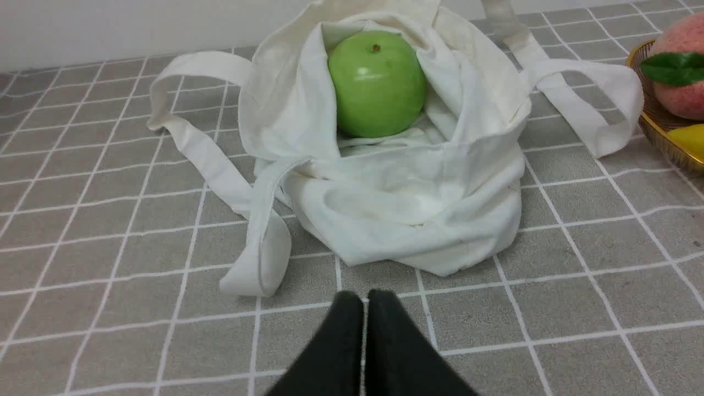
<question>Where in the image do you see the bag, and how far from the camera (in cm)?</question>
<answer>(418, 209), 27.6 centimetres</answer>
